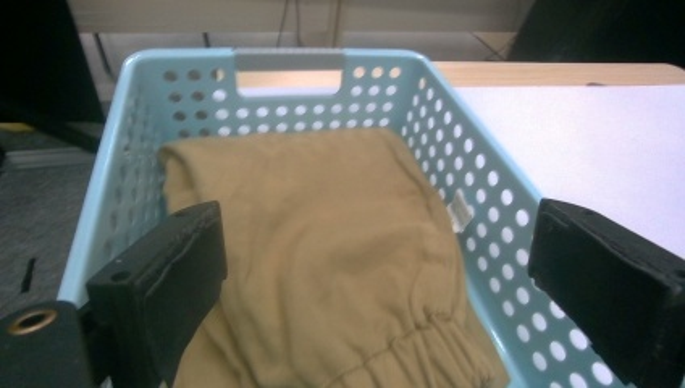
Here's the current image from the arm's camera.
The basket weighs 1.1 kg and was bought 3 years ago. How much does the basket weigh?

1.1 kg

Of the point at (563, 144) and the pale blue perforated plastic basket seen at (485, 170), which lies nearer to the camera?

the pale blue perforated plastic basket seen at (485, 170)

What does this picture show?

A brown piece of fabric with a gathered section lies in a light blue plastic basket, with black gripper fingers on either side.

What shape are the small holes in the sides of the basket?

Round

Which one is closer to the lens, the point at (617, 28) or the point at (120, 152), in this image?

the point at (120, 152)

